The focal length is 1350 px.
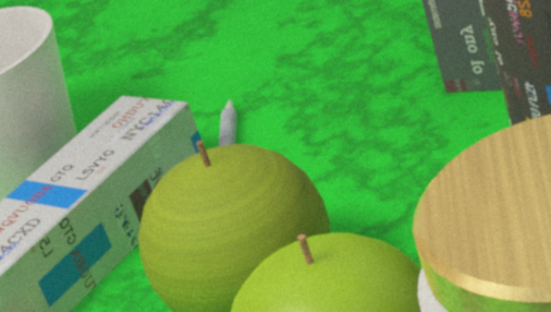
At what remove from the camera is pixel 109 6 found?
836 millimetres

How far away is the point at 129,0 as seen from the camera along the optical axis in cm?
83.4

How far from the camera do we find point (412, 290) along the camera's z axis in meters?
0.42

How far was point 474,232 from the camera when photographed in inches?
11.72

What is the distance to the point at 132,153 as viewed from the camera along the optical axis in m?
0.58

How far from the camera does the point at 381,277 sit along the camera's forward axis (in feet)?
1.38

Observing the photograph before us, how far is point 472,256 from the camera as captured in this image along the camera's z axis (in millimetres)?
291

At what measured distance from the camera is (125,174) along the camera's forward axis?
0.58m

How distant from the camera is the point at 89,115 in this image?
715mm
